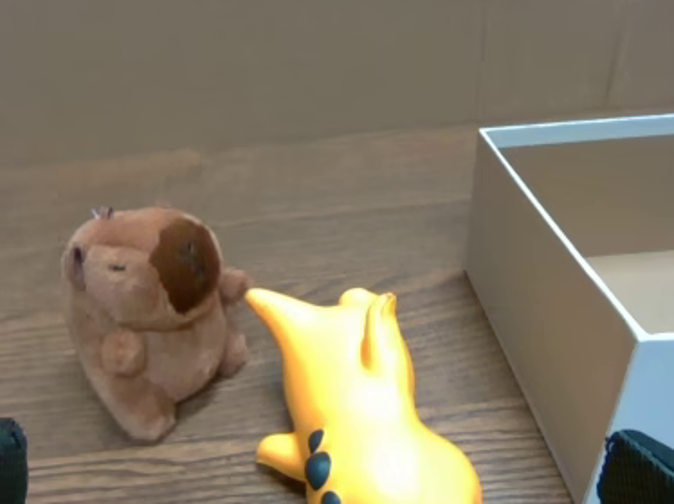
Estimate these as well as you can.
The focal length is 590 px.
1. Would sliding the brown plush toy near (155, 288) a little leftward in the image bring it nearer to the yellow toy near (391, 477)?
no
2. Turn the image a quarter turn counterclockwise. Which of the yellow toy near (391, 477) or the brown plush toy near (155, 288) would then be further left?
the brown plush toy
3. Measuring each object's horizontal distance from the right edge of the image, which is farther, the brown plush toy near (155, 288) or the yellow toy near (391, 477)?
the brown plush toy
